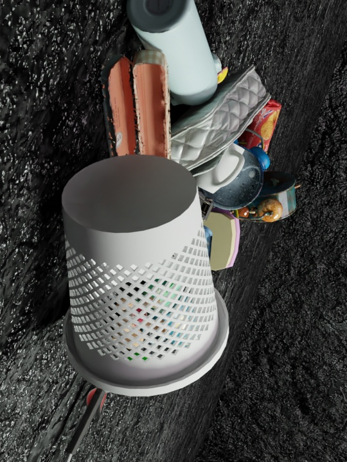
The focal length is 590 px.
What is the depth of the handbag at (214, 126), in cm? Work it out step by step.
Edges: (259, 76), (174, 161)
Physical size ≈ 16.4 cm
Apparent size = √((259 - 174)² + (161 - 76)²) = 120 px
Depth = focal length · physical size / apparent size = 590 · 16.4 / 120 = 80.6 cm
